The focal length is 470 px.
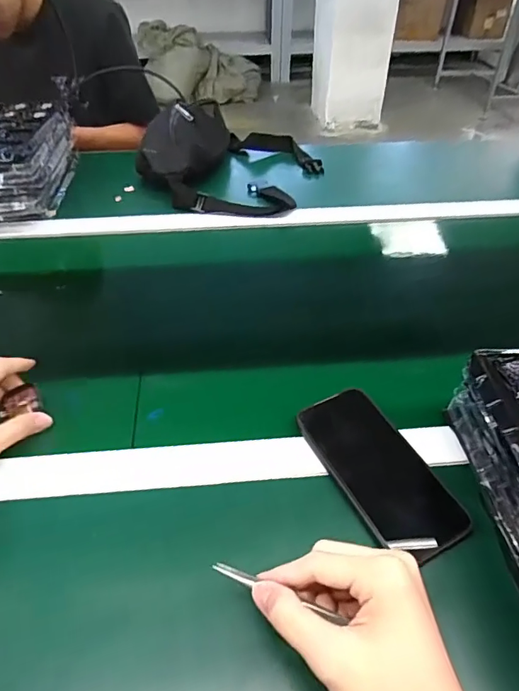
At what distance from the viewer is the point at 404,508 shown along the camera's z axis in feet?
1.251

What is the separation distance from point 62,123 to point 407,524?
84.9 centimetres

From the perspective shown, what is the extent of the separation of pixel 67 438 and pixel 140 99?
3.155ft

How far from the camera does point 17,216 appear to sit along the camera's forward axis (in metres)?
0.765

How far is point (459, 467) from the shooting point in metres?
0.421

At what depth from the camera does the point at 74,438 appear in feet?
1.514

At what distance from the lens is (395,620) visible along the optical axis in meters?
0.267

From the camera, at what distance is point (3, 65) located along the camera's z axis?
1.060 metres

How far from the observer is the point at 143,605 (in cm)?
55.6

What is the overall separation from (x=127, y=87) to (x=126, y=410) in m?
0.927

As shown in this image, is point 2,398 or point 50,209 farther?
point 50,209

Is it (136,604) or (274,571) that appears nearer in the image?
(274,571)

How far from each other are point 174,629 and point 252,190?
0.679 metres

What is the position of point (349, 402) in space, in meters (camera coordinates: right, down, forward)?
(0.087, 0.055, 0.454)

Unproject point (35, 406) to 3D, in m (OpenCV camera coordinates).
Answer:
(-0.221, 0.060, 0.463)

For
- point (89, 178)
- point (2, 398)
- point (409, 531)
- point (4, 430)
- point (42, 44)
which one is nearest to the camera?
point (409, 531)

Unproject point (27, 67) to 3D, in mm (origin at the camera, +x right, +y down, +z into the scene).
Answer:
(-526, -630, 1064)

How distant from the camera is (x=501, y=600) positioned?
36.2cm

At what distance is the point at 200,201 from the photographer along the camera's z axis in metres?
0.778

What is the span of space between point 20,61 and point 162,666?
1.210 metres

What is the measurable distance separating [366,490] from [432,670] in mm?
147

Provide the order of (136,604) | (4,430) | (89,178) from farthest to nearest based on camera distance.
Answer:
1. (89,178)
2. (136,604)
3. (4,430)
